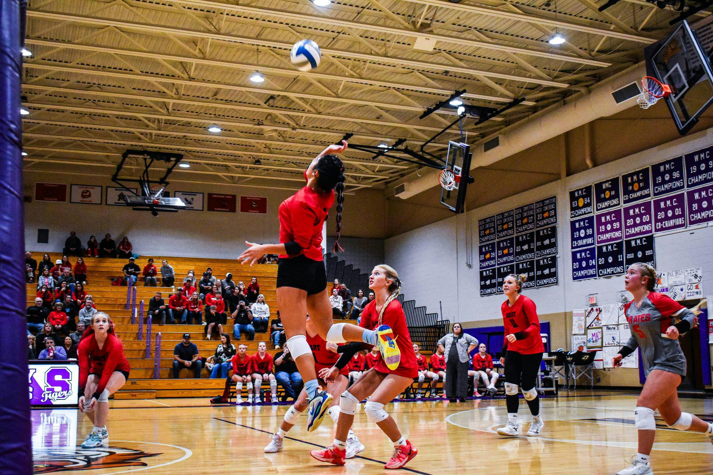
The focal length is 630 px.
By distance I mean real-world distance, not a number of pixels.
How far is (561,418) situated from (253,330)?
11719 mm

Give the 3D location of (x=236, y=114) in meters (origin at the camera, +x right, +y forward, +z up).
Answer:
(-4.07, 21.34, 4.14)

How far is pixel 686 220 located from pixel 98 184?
2152cm

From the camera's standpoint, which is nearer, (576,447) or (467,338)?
(576,447)

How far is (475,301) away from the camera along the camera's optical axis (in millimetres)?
23328

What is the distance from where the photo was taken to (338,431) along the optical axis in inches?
194

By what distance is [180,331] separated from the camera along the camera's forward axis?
19188 mm

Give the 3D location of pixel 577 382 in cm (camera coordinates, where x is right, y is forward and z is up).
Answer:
(658, 1880, -432)

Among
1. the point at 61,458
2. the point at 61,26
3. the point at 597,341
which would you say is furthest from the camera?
the point at 597,341

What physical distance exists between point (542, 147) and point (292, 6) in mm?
10256

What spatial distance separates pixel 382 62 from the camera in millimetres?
15922

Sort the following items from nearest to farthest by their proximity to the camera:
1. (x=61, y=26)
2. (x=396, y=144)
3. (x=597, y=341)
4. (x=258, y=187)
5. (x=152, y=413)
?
(x=152, y=413) < (x=61, y=26) < (x=597, y=341) < (x=396, y=144) < (x=258, y=187)

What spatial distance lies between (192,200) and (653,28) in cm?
1889

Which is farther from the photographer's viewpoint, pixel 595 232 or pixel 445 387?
pixel 595 232

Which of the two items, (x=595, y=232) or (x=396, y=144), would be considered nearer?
(x=595, y=232)

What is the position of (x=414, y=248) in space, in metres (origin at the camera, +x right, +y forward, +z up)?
(2.53, 27.55, -0.47)

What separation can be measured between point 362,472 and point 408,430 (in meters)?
3.57

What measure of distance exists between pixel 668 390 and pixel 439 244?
2144 centimetres

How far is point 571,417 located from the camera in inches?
379

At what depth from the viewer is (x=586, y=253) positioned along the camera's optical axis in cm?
1869

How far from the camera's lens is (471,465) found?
15.6ft

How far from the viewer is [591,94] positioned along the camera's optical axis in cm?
1673

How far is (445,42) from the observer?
15.8 m
